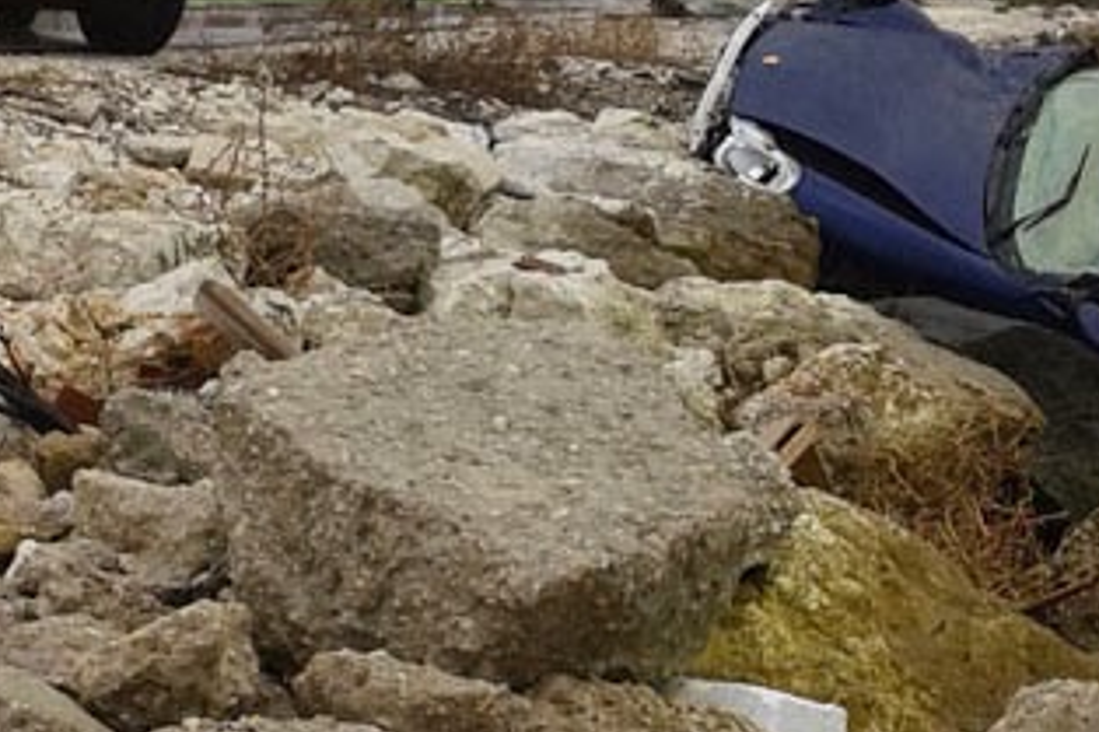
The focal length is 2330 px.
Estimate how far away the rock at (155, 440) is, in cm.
461.3
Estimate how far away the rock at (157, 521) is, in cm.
407.8
